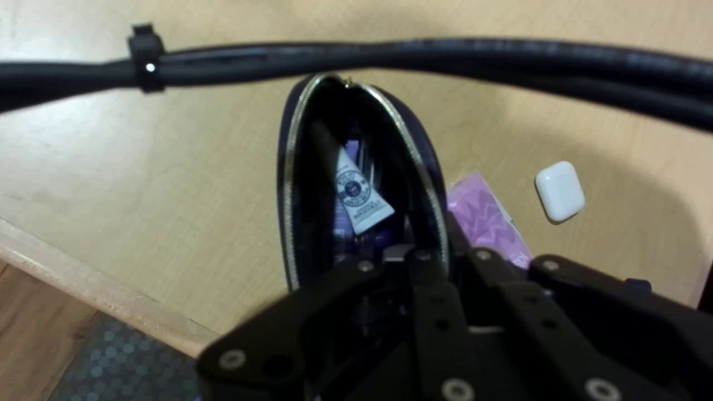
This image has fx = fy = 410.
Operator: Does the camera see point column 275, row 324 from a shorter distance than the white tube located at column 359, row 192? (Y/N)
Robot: Y.
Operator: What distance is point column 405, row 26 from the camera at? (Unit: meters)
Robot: The depth is 0.372 meters.
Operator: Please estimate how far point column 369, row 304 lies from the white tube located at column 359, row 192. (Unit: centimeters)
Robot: approx 5.5 centimeters
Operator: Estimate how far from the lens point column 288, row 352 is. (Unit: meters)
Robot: The depth is 0.088 meters.
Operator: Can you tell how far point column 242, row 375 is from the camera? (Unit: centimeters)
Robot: I'd estimate 8.2 centimeters.
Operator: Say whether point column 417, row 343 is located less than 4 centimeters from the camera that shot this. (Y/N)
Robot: N.
